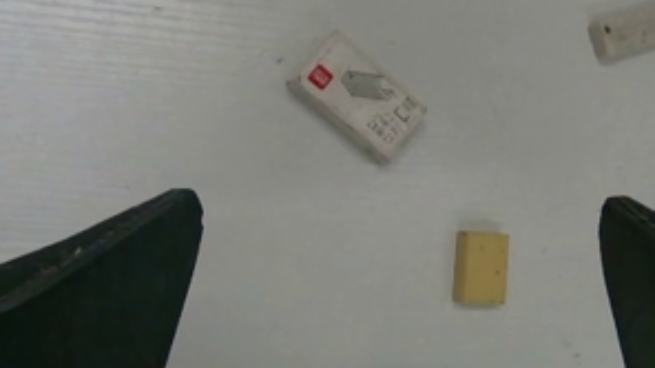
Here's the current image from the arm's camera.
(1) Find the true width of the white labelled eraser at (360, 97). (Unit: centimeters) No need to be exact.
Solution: 3 centimetres
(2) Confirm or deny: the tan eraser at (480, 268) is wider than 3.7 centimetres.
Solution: No
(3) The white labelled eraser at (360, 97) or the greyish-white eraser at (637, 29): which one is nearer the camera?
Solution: The white labelled eraser
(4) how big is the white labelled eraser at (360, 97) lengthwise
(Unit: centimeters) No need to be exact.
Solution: 5 centimetres
